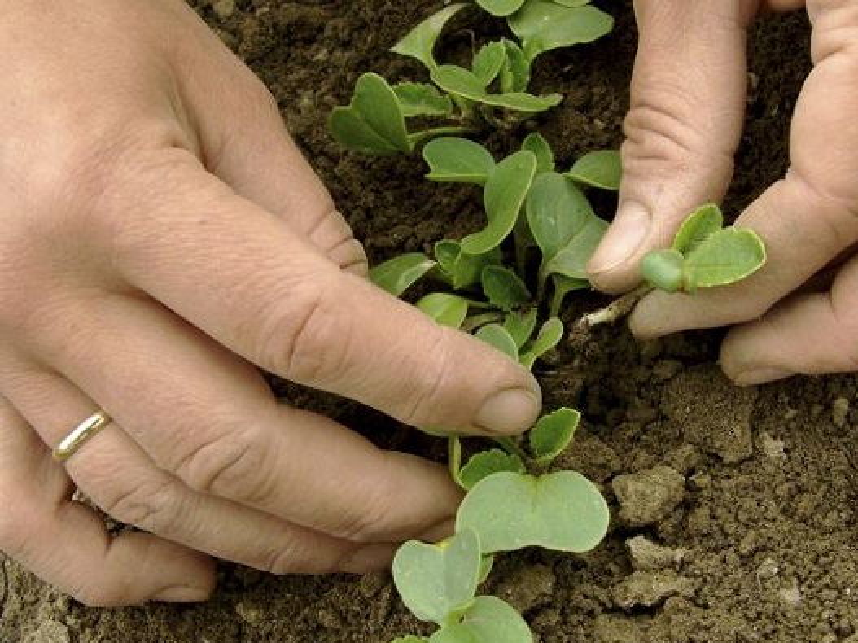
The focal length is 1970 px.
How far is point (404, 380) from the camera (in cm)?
34.9
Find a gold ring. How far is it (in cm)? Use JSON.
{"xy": [80, 435], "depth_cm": 37.0}
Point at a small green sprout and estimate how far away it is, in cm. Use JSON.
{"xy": [705, 254], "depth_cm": 34.7}
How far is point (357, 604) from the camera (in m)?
0.382
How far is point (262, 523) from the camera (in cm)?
37.8
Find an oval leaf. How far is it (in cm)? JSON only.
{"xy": [534, 511], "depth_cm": 35.1}
